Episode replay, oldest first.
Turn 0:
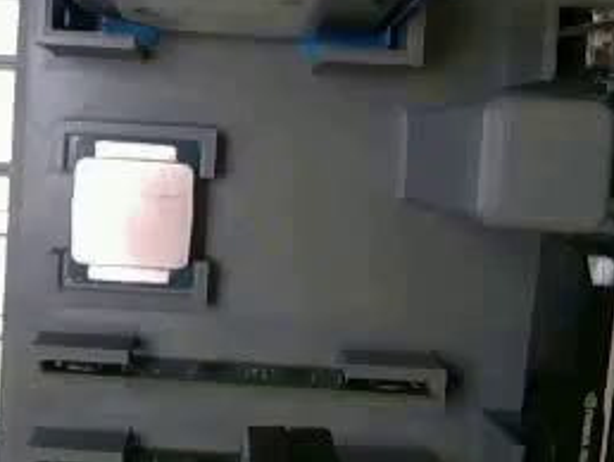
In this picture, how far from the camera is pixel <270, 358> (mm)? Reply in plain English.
The z-distance from the camera to pixel <270, 358> is 346 mm.
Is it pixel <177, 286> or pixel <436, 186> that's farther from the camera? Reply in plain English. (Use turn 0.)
From the camera's viewpoint, the farther of pixel <177, 286> and pixel <436, 186> is pixel <177, 286>.
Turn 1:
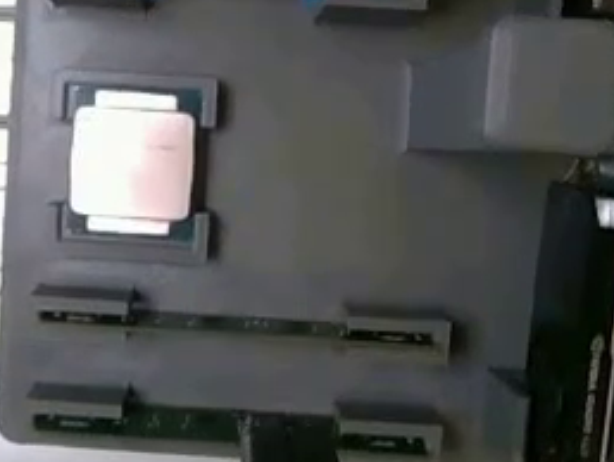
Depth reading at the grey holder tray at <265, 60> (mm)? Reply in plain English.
Seen from the camera, the grey holder tray at <265, 60> lies at a depth of 334 mm.
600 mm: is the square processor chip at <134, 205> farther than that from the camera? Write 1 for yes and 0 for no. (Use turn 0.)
0
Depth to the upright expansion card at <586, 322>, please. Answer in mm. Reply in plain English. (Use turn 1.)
In camera coordinates, the upright expansion card at <586, 322> has a depth of 280 mm.
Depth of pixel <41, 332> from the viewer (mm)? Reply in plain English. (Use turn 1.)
Judging by eye, pixel <41, 332> is 335 mm from the camera.
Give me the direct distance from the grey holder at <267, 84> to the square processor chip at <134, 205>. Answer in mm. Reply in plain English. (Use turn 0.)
The square processor chip at <134, 205> lies at a distance from the grey holder at <267, 84> of about 65 mm.
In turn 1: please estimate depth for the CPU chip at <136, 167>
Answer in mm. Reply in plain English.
Judging by eye, the CPU chip at <136, 167> is 320 mm from the camera.
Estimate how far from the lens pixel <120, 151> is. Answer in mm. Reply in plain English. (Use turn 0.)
Pixel <120, 151> appears at a camera distance of 324 mm.
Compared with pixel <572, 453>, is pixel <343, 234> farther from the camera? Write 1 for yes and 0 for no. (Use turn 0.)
1
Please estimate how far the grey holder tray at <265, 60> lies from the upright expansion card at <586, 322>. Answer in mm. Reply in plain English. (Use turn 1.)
Taking depth into account, the grey holder tray at <265, 60> and the upright expansion card at <586, 322> are 140 mm apart.
